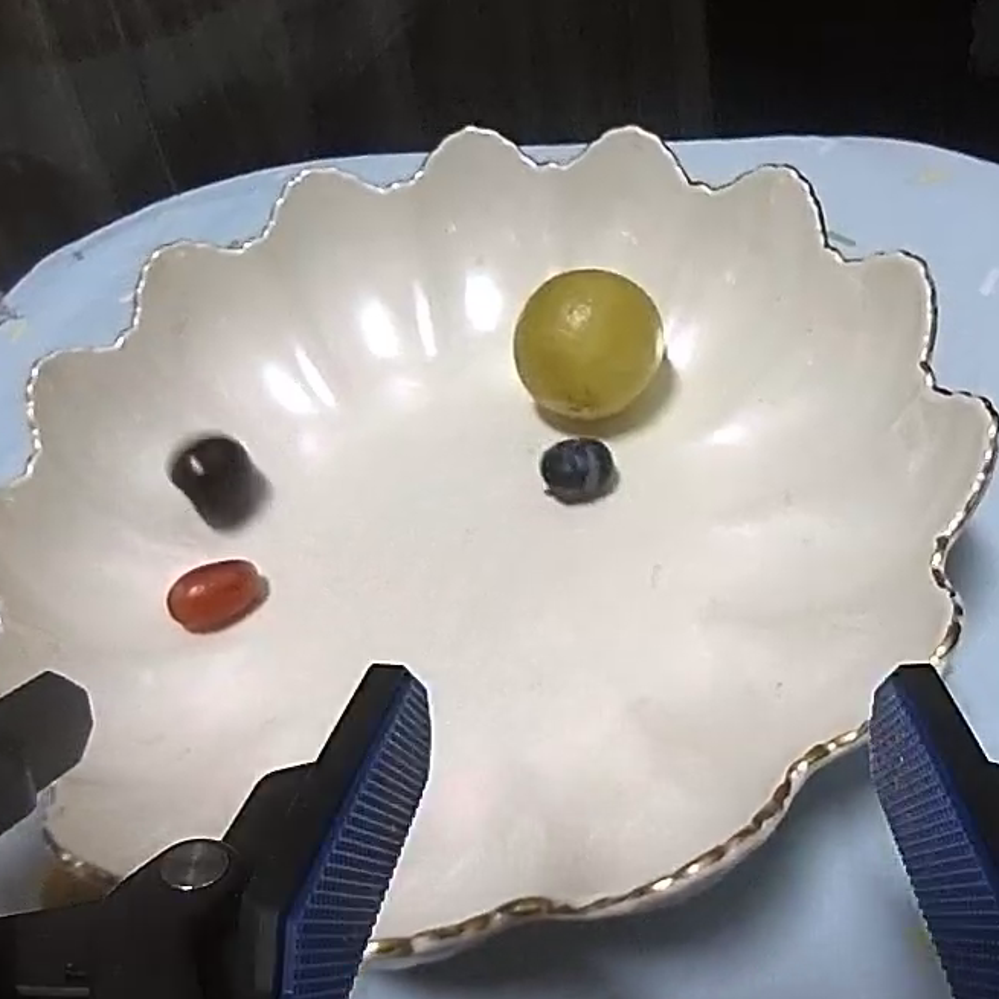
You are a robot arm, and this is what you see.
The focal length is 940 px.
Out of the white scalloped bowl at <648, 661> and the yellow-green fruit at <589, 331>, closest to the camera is the white scalloped bowl.
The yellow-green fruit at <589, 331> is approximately 4.7 cm in width.
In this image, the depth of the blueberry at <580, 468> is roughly 28.3 cm.
